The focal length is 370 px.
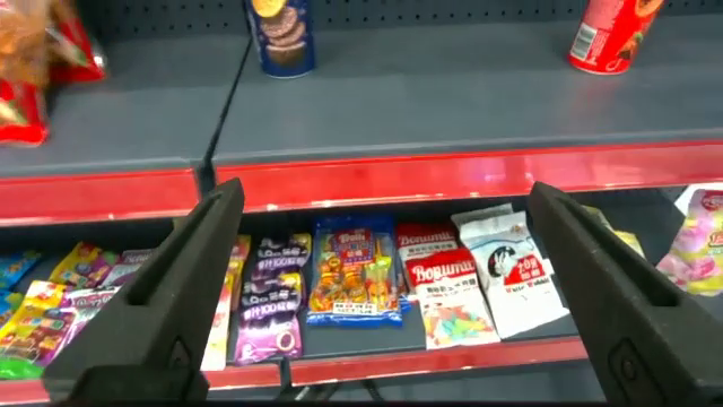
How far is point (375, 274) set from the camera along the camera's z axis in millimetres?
675

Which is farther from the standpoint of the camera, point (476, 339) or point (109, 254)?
point (109, 254)

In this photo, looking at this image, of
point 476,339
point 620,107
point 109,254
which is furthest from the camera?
point 109,254

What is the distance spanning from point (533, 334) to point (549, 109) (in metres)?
0.42

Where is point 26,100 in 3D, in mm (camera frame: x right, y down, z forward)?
(-316, -107, 354)

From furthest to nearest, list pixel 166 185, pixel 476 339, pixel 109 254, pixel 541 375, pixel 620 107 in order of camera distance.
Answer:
pixel 541 375, pixel 109 254, pixel 476 339, pixel 620 107, pixel 166 185

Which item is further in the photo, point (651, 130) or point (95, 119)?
point (95, 119)

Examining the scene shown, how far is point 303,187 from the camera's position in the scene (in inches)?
12.67

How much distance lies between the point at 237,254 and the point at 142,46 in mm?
381

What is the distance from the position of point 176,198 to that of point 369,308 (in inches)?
15.70

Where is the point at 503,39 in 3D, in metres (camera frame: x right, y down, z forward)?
(0.193, -0.231, 0.492)

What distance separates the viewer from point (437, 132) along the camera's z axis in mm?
335

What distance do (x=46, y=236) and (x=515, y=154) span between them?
933 millimetres

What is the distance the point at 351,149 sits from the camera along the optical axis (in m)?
0.32

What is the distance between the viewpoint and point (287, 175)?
0.32 m

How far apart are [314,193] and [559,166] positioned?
21.7 cm

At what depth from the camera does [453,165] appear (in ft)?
1.05

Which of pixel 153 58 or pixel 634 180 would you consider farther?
pixel 153 58

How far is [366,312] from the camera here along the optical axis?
2.058 feet

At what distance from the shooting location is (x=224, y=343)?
2.009 feet

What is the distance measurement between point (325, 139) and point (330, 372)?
428 mm

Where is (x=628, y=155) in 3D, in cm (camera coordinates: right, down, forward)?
(23.8, -5.0, 32.5)

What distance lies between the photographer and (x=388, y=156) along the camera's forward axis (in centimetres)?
31.8
